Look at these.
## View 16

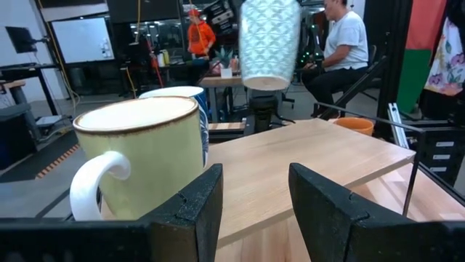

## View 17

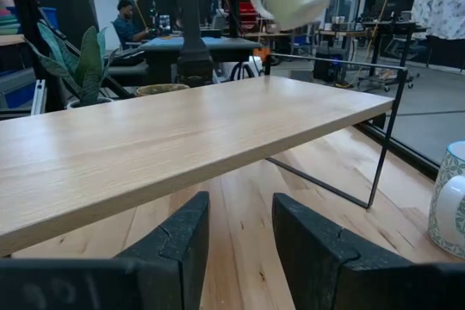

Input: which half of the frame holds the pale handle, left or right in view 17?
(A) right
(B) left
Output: A
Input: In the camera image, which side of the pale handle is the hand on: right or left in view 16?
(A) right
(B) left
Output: A
